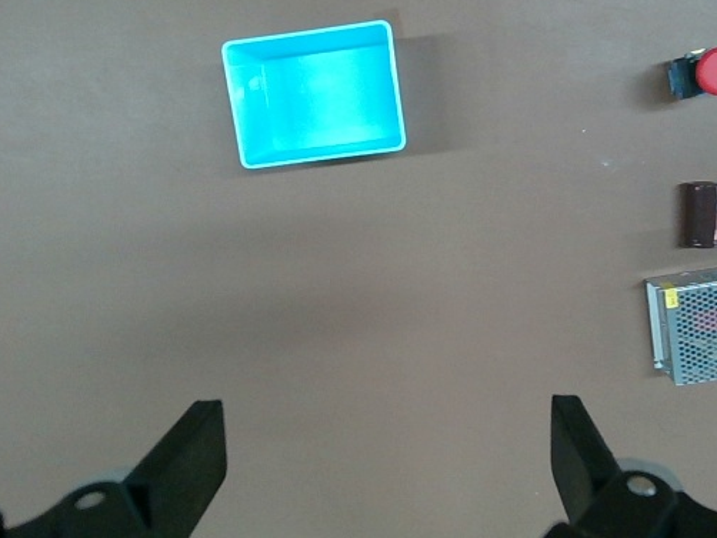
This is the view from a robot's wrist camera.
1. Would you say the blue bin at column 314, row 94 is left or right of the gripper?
Left.
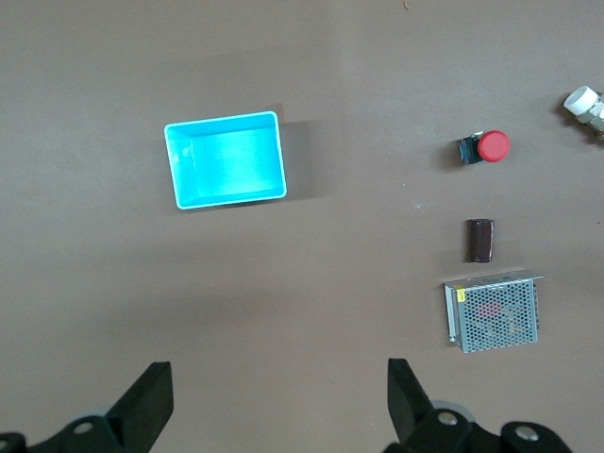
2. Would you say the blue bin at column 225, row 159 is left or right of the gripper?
Left.
